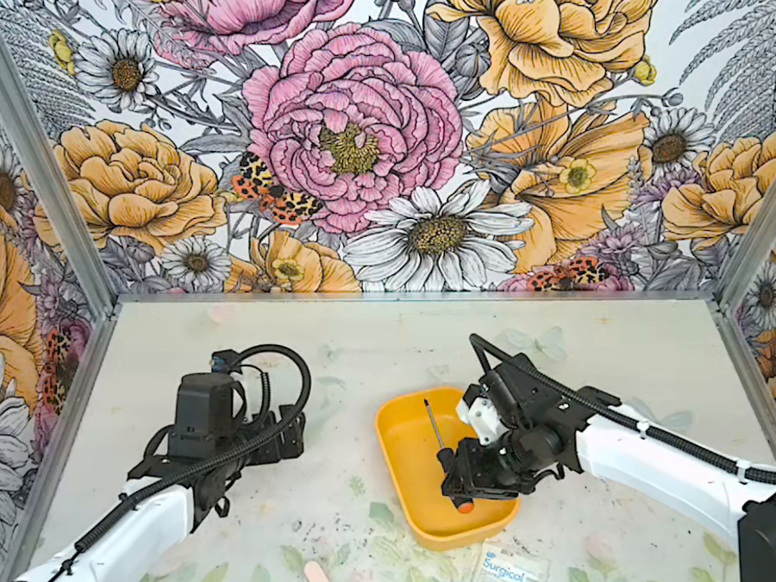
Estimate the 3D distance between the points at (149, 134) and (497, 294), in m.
0.685
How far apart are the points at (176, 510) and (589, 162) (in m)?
0.828
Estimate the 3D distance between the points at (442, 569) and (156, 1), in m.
0.859
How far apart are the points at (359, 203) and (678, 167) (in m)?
0.528
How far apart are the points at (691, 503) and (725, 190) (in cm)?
75.4
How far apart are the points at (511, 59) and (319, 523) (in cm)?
72.4
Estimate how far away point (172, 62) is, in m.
0.934
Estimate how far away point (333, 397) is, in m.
1.096
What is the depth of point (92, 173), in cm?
107.2
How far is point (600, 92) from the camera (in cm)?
98.0
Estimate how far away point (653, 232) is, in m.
1.177
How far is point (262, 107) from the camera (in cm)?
99.2
